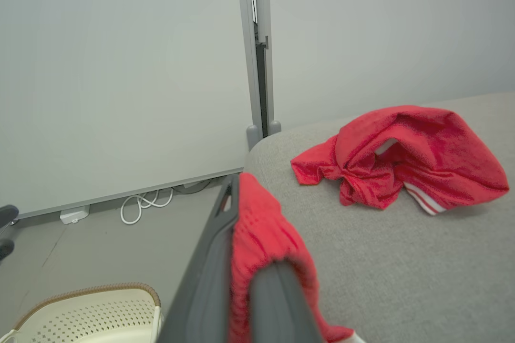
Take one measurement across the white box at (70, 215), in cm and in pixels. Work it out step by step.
Real size ≈ 9.9 cm
Edge pixels: (60, 218), (88, 212)
Size in the image = √((88 − 60)² + (218 − 212)²) = 29 px
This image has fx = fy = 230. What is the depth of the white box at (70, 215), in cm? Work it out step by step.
Distance from the camera = focal length × real size / size in the image = 230 × 9.9 / 29 = 78.5 cm
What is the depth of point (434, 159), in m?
0.245
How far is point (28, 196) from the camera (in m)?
0.770
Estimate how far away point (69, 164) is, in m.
0.735
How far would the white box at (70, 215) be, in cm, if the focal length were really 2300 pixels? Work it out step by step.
Distance from the camera = focal length × real size / size in the image = 2300 × 9.9 / 29 = 785.2 cm
